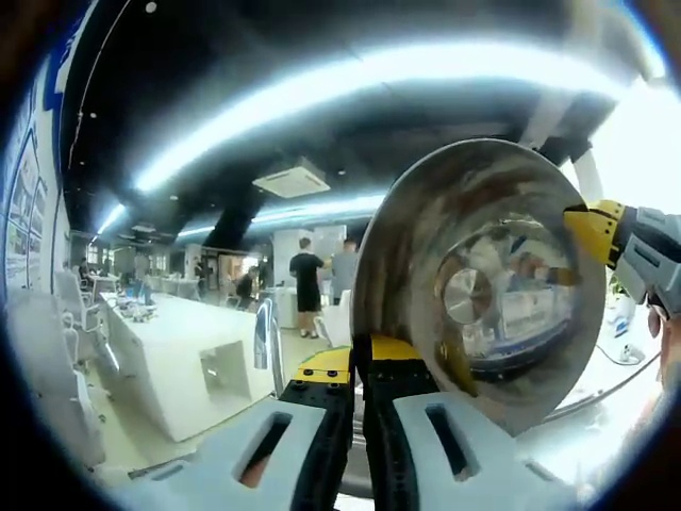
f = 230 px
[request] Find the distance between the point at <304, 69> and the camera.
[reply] Roughly 1.63 m.
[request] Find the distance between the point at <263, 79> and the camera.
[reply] Roughly 1.66 m.
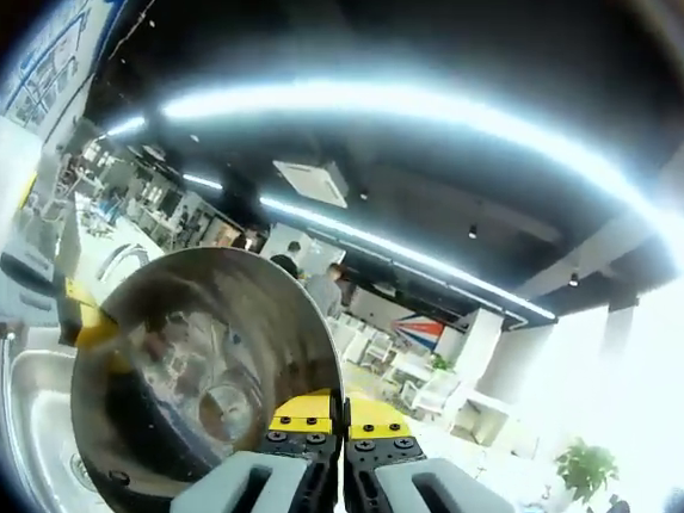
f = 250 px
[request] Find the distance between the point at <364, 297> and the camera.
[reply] Roughly 5.66 m.
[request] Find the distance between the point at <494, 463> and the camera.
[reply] Roughly 0.76 m.
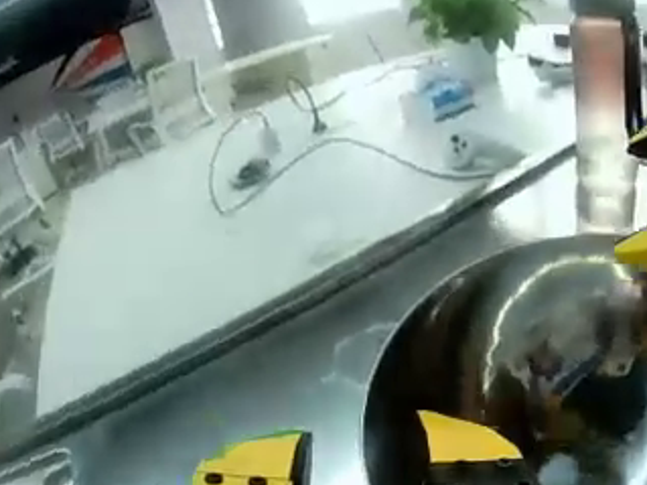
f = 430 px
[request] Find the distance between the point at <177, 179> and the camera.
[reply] Roughly 0.97 m.
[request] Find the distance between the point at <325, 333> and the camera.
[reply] Roughly 0.33 m.
